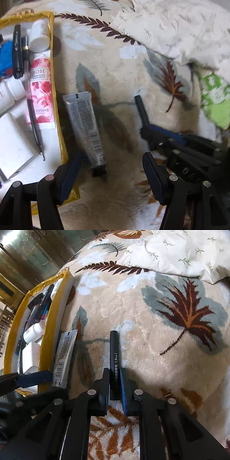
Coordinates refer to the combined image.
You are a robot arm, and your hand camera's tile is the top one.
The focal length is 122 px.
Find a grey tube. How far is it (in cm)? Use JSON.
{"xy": [85, 124], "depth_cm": 13.7}
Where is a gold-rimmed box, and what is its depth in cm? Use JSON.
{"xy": [59, 126], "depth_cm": 10.7}
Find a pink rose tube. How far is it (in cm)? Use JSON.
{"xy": [40, 94], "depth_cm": 12.3}
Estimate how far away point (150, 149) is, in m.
0.162
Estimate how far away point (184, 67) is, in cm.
25.3
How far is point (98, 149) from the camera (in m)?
0.128
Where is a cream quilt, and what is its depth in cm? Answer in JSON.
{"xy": [182, 26], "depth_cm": 19.4}
